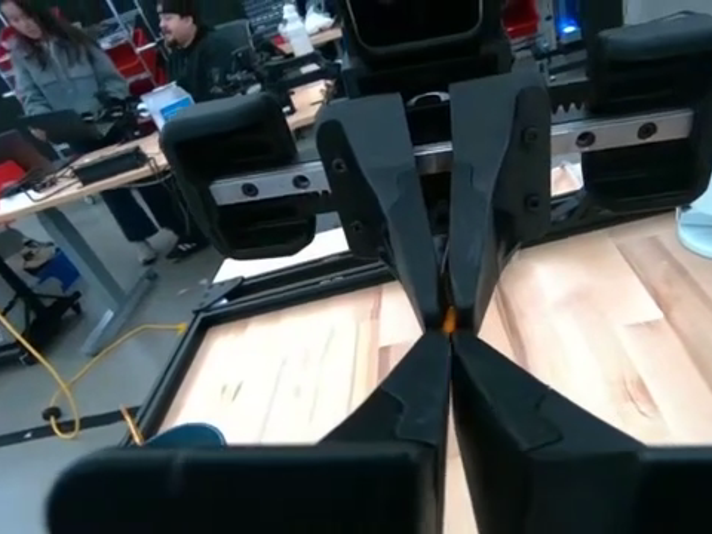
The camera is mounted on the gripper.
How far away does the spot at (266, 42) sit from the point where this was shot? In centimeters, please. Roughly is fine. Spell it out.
two hundred eight centimetres
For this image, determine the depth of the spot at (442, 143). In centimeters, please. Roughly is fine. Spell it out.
seventeen centimetres
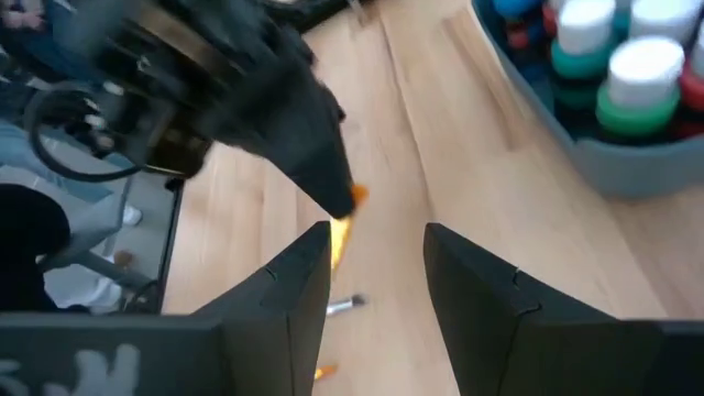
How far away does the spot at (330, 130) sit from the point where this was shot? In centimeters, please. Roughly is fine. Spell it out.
seventeen centimetres
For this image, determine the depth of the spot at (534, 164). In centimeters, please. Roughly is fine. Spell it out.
twenty-seven centimetres
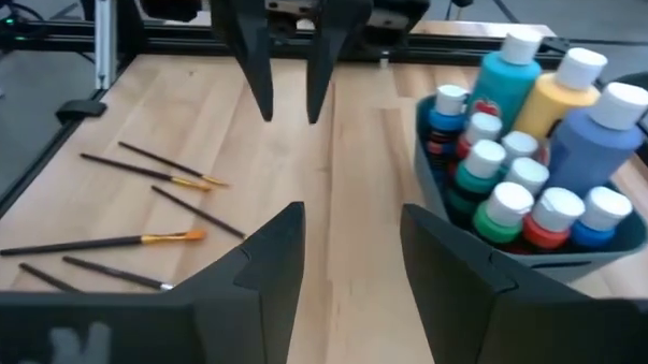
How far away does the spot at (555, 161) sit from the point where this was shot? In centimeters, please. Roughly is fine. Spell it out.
twenty-seven centimetres
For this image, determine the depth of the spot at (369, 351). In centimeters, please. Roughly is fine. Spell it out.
twenty-seven centimetres
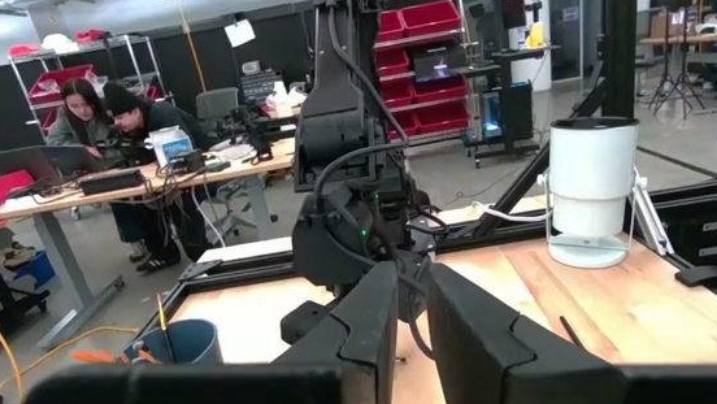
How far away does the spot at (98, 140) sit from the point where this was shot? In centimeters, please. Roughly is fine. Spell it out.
two hundred fifty-one centimetres
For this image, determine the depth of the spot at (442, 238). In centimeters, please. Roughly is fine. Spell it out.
seventy centimetres
